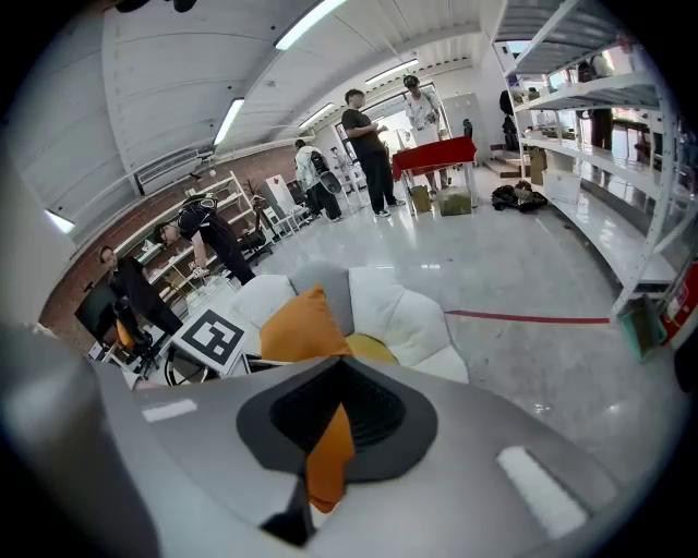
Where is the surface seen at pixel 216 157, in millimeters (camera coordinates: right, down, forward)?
(-3014, -2785, 2708)

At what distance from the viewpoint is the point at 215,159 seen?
2750mm

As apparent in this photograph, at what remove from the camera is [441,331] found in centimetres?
45.7

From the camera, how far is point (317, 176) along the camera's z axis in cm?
255.2

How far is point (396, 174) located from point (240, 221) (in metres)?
3.82

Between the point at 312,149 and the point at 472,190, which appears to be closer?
the point at 472,190

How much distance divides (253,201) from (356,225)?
2.96m

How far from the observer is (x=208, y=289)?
1.41 metres

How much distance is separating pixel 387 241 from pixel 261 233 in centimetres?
267.5

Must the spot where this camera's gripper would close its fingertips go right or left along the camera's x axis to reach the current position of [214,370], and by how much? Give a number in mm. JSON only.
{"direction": "left", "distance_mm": 112}

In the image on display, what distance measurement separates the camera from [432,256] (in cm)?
113.8

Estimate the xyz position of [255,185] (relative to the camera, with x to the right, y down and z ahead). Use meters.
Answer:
(-2.447, -2.473, 3.783)

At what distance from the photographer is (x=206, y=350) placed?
0.385ft

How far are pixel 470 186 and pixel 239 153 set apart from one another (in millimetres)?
4876

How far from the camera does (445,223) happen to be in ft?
4.63

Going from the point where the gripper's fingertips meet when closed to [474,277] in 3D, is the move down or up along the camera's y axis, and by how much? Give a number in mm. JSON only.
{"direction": "up", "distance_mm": 53}

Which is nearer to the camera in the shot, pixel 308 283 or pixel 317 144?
pixel 308 283

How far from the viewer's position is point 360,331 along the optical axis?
0.61 metres

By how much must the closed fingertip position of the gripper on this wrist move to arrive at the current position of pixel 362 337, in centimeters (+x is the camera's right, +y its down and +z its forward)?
(6.7, 17.0, 48.2)

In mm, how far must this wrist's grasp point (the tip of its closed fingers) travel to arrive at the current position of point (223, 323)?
132

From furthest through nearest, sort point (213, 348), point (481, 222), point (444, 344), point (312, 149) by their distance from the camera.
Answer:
point (312, 149) > point (481, 222) > point (444, 344) > point (213, 348)

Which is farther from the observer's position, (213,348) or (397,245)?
(397,245)

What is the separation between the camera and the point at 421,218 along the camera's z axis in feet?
5.61

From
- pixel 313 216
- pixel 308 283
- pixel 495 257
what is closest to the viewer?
pixel 308 283

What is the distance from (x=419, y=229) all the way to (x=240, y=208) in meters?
4.18

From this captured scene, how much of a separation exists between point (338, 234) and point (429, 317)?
2.06 metres

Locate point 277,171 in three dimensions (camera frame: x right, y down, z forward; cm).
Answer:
(-205.7, -315.9, 421.5)
